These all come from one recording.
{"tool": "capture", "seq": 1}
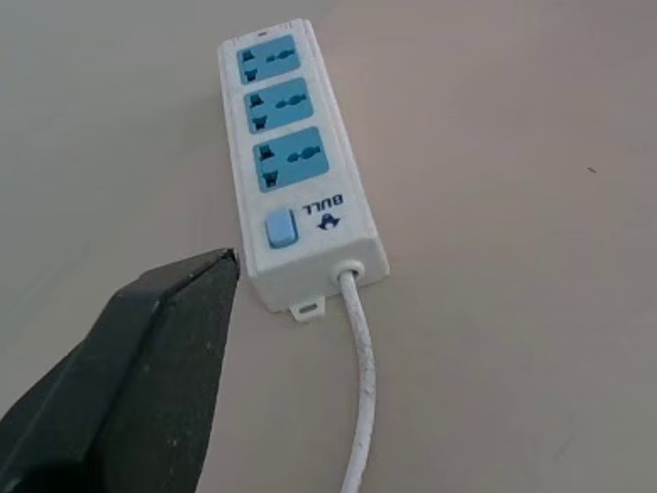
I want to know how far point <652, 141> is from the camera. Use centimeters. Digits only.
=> 30.1
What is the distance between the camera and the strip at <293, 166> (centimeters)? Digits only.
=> 28.1
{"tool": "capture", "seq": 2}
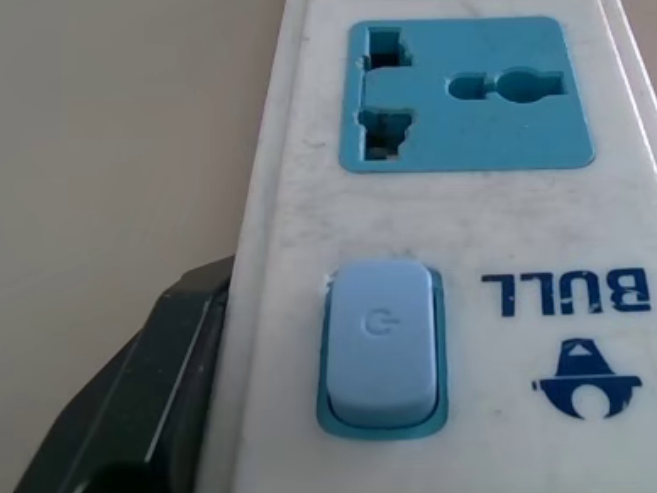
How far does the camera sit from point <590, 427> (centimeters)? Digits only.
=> 6.1
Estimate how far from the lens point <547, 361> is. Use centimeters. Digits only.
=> 6.5
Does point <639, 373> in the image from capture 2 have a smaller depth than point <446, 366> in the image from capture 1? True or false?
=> True.
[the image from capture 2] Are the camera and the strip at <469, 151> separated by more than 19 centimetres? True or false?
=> False.
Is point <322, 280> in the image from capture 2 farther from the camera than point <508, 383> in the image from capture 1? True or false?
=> False.
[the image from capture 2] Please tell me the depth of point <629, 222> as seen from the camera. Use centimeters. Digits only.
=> 7.2
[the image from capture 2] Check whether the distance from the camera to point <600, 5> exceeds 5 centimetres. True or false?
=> True.
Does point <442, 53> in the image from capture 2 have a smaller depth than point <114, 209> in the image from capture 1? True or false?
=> True.
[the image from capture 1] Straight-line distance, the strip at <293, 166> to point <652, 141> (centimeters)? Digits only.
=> 16.9
